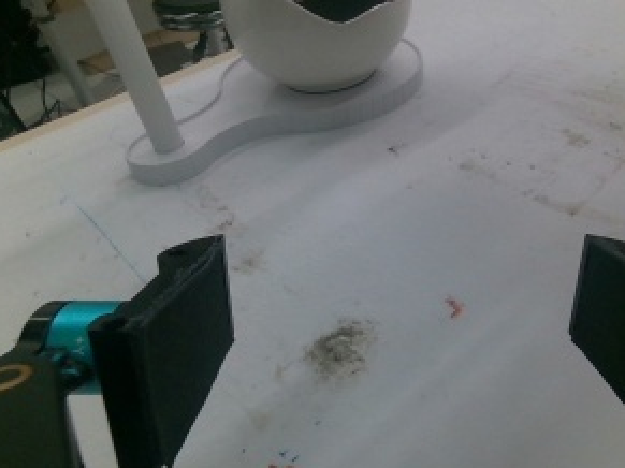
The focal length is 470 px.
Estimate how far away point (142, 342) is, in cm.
6.9
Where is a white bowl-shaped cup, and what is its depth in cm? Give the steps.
Location: (318, 54)
Endpoints: (235, 46), (394, 46)
Apparent size = 394 - 235 = 159 px
Actual size ≈ 11.2 cm
Distance = focal length × actual size / apparent size = 470 × 11.2 / 159 = 33.1 cm
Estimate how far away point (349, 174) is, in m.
0.297
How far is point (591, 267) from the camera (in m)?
0.102
